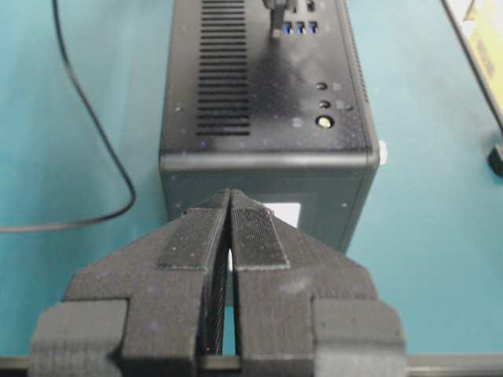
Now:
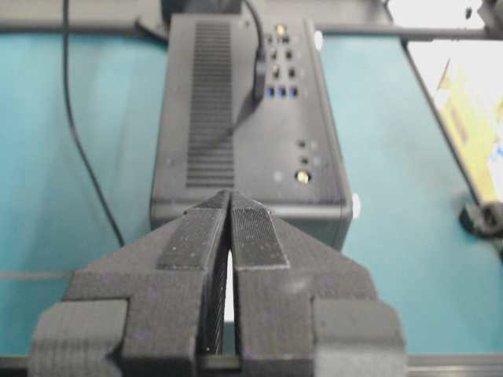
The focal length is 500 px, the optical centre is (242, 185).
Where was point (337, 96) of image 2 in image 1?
[359, 30]
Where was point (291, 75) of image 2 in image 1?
[311, 8]
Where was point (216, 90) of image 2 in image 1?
[228, 28]
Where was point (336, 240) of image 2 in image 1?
[361, 190]
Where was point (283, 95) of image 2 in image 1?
[301, 31]
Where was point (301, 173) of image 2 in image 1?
[322, 119]
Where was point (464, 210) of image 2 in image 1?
[494, 151]
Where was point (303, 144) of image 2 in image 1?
[325, 87]
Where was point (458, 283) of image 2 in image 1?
[486, 228]
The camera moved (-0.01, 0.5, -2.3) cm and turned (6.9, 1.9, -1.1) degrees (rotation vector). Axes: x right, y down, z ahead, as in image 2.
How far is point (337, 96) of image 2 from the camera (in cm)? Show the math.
In image 1: (359, 30)
Lens distortion: small
Corrected for the turn = (359, 30) rotated by (-6.9, -1.9, 1.1) degrees = (341, 97)
Disparity in x = 341 - 337 = 4 px, too small to triangulate
Estimated depth ~ 69.4 cm
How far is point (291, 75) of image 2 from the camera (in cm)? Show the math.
In image 1: (311, 8)
Lens distortion: small
Corrected for the turn = (311, 8) rotated by (-6.9, -1.9, 1.1) degrees = (295, 75)
Disparity in x = 295 - 291 = 4 px, too small to triangulate
Estimated depth ~ 38.9 cm
